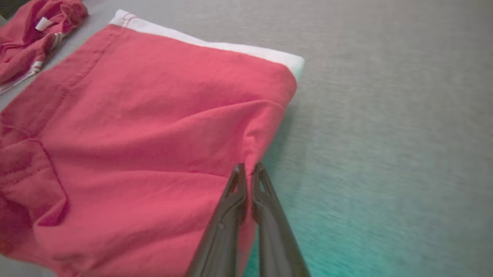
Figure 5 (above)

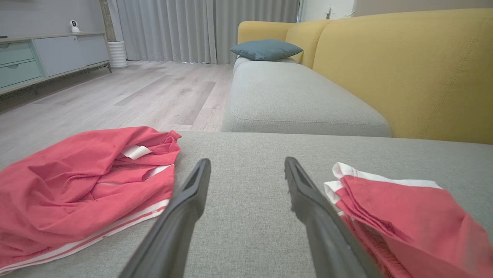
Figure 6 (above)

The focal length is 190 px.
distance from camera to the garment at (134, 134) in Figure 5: 14.6 centimeters
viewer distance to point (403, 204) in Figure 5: 10.6 centimeters
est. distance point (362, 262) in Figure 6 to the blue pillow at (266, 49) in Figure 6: 171.3 centimeters
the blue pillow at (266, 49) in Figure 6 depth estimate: 153.9 centimeters
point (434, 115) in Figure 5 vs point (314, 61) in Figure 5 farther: point (314, 61) in Figure 5
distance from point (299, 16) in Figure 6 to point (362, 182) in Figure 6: 358.4 centimeters
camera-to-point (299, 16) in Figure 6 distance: 296.1 centimeters
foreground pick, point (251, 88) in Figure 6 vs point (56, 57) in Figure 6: point (251, 88) in Figure 6
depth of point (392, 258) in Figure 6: 13.2 centimeters
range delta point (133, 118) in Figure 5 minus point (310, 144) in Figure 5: 2.5 centimeters
